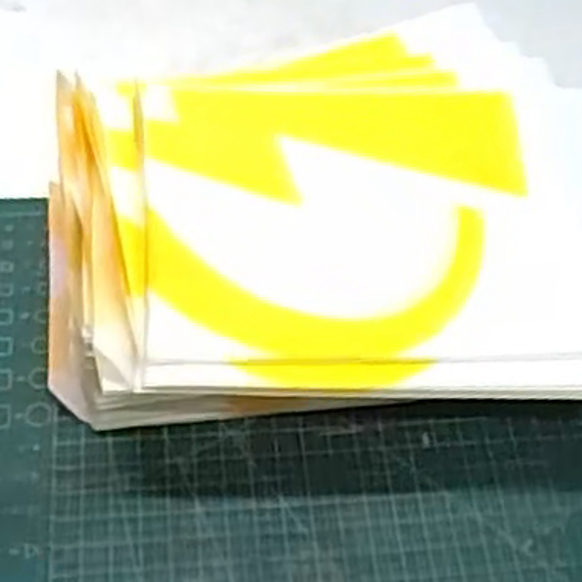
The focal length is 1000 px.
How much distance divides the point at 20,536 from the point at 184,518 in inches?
2.25

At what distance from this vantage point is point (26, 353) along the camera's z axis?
0.39m

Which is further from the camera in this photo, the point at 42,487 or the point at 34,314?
the point at 34,314

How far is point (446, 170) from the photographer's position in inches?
14.55

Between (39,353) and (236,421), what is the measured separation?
0.276ft

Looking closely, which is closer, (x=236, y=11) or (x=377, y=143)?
(x=377, y=143)

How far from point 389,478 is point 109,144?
0.528ft

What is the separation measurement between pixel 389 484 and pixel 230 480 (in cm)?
5.9

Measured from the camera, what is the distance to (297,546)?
351mm

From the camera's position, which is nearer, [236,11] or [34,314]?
[34,314]

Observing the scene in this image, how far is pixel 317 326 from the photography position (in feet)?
1.08

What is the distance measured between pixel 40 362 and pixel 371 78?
17.0cm

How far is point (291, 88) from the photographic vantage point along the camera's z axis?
39.0cm

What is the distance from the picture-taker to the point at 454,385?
0.32 m

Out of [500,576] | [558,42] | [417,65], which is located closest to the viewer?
[500,576]

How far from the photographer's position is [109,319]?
12.73 inches

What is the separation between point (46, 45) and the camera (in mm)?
515

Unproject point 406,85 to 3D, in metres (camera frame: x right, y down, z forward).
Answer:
(0.045, -0.079, 0.391)

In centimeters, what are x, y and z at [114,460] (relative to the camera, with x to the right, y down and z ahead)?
(-6.5, 6.2, 36.8)

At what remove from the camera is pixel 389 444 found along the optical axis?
375mm

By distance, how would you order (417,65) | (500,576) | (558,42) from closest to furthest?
(500,576) → (417,65) → (558,42)

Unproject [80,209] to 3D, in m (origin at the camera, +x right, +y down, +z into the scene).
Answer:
(-0.075, -0.029, 0.359)

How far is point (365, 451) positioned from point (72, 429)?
0.361 feet
